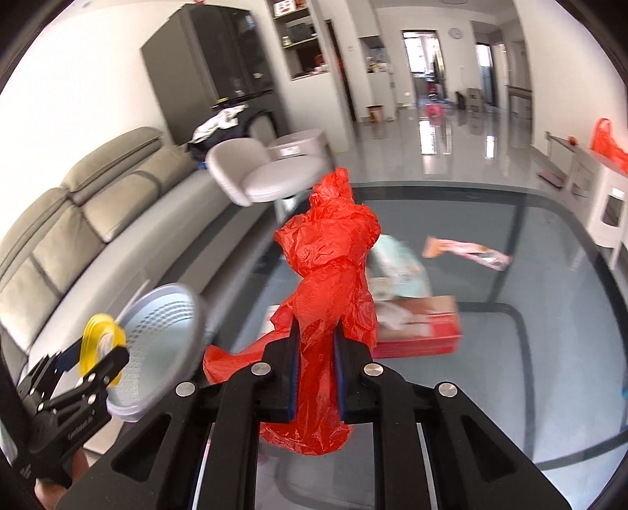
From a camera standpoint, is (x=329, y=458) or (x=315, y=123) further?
(x=315, y=123)

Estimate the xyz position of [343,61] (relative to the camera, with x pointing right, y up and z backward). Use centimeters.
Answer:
(42.6, 309.9, -260.6)

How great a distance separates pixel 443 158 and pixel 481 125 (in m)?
2.080

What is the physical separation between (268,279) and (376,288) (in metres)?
0.184

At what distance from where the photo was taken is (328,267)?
13.4 centimetres

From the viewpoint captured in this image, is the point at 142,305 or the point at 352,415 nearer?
the point at 352,415

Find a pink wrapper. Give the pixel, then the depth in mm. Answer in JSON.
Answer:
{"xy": [466, 249], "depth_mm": 277}

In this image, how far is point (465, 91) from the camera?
3291mm

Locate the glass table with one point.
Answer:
(550,314)

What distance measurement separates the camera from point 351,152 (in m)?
2.285

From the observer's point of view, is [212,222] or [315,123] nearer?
[212,222]

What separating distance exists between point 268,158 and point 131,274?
28.19 inches

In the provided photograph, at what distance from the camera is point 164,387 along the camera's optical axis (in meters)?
0.226

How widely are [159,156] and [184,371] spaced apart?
1373mm

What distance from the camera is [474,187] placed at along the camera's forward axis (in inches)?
17.05

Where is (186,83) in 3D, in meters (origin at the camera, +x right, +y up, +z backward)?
(-0.912, 1.309, -1.145)

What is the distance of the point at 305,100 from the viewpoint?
73.54 inches

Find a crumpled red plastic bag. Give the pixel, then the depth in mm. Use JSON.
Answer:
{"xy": [329, 283], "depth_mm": 126}

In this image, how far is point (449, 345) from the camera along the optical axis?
0.667 feet

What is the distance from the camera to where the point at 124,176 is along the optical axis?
1028 mm

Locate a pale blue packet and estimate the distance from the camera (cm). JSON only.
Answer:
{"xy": [400, 270], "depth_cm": 24.5}
